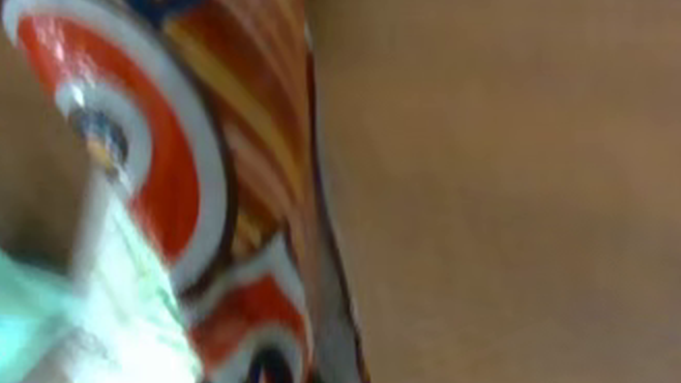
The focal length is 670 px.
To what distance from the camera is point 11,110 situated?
0.293 meters

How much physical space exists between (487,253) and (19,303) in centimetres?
17.8

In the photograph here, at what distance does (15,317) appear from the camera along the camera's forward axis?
0.252 m

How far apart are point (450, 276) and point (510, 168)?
0.042m

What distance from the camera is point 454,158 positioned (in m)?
0.238

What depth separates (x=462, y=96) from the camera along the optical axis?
23.8 cm

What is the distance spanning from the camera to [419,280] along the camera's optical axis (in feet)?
0.786

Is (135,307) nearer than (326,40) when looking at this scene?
Yes

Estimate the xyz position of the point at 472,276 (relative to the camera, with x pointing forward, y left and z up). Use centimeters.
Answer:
(23.5, -4.4, -2.8)

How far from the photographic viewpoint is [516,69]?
0.234 m

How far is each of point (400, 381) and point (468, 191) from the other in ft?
0.230

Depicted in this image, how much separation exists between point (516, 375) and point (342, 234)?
0.243 feet

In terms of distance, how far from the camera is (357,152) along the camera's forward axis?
248mm

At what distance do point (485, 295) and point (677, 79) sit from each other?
0.091 metres

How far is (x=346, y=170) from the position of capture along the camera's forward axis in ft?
0.816

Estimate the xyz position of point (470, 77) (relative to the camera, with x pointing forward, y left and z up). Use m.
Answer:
(0.238, -0.044, 0.040)

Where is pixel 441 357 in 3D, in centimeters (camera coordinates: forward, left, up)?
(23.7, -3.3, -5.6)

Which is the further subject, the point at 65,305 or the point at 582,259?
the point at 65,305

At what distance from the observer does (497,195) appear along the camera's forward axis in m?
0.234

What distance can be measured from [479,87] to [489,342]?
0.086 m

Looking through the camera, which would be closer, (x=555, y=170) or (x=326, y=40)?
(x=555, y=170)
